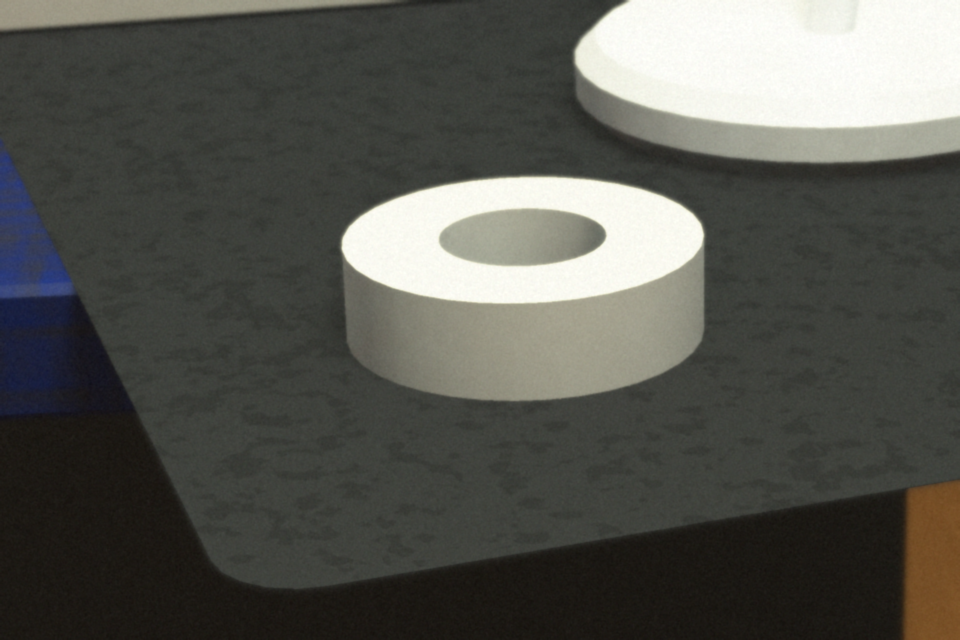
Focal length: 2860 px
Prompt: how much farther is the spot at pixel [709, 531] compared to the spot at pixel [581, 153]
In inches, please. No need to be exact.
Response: Approx. 34 in

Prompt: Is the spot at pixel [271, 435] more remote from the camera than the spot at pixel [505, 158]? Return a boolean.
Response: False

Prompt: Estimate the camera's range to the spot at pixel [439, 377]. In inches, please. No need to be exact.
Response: Approx. 20 in

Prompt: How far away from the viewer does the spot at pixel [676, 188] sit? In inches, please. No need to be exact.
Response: Approx. 24 in

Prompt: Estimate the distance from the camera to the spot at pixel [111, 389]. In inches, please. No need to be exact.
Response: Approx. 23 in

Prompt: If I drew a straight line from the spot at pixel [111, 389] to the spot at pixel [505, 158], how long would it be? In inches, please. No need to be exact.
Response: Approx. 4 in

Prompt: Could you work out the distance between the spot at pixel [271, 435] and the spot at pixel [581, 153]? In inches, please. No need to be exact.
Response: Approx. 6 in

